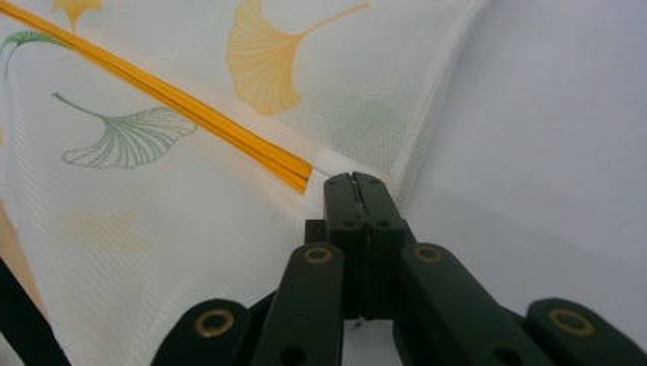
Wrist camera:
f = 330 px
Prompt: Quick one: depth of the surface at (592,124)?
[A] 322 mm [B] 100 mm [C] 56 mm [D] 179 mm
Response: B

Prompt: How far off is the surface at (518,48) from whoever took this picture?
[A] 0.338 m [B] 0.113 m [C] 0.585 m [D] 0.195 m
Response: B

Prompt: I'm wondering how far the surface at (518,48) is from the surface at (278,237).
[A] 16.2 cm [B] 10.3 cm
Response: B

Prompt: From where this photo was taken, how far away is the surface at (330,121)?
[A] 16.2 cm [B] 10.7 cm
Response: B

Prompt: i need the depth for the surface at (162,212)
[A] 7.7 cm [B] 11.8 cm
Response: B

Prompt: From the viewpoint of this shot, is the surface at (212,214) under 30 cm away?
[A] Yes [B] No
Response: A

